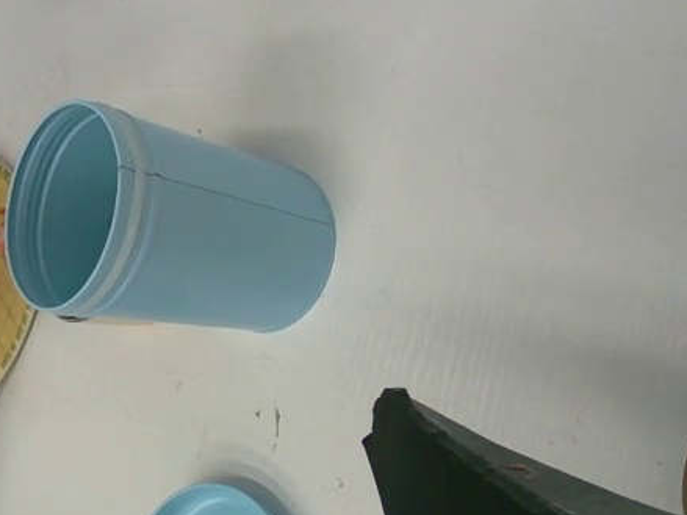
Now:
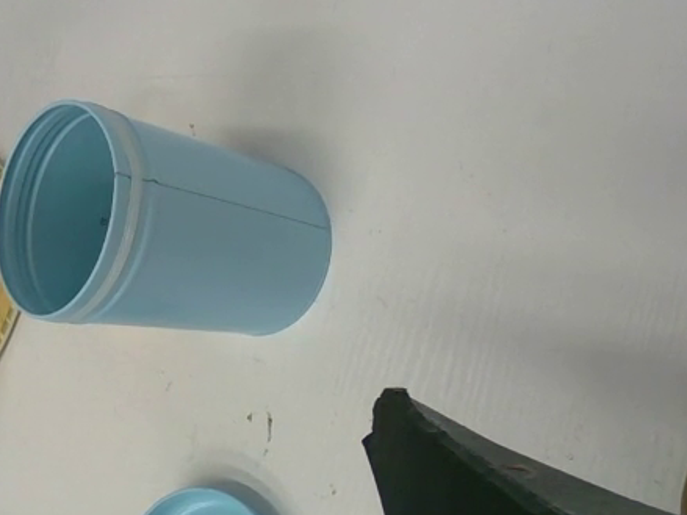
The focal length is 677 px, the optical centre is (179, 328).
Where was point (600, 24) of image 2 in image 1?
[592, 15]
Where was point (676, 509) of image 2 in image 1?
[679, 490]
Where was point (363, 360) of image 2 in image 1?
[368, 353]
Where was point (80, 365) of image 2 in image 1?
[93, 368]
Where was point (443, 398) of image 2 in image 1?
[447, 388]
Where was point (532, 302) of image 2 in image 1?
[532, 290]
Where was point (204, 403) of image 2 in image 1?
[213, 401]
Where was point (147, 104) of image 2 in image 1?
[156, 110]
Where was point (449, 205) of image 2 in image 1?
[450, 198]
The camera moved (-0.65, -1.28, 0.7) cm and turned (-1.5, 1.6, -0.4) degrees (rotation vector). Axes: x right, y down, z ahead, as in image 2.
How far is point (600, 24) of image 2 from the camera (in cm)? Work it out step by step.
In image 1: (592, 15)
Lens distortion: small
Without the rotation = (592, 15) rotated by (1.5, -1.6, 0.4) degrees = (574, 1)
Shift in x = 574 - 600 = -26 px
Pixels from centre = 574 - 179 = 395 px
Depth = (focal length · move right - pixels from centre · move ahead) / shift = (677 · (-0.65) - 395 · 0.7) / (-26) = (-440.05 - 276.5) / (-26) = -716.55 / (-26) = 27.6 cm
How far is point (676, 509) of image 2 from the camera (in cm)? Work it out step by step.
In image 1: (679, 490)
Lens distortion: too large to triangulate
Estimated depth ≈ 25.6 cm
